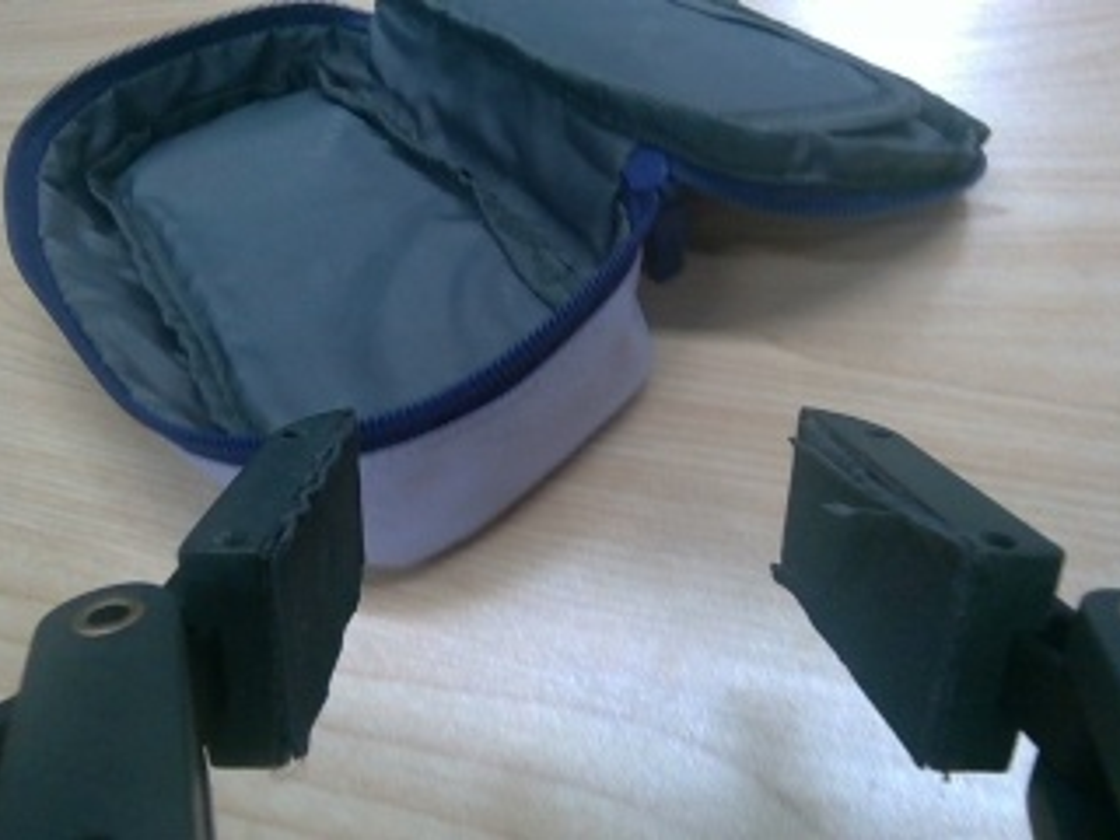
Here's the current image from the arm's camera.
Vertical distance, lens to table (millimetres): 150
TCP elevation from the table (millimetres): 55
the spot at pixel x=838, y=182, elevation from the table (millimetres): 35
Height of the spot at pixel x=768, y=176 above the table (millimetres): 41
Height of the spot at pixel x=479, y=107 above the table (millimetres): 23
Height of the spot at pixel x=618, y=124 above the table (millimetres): 42
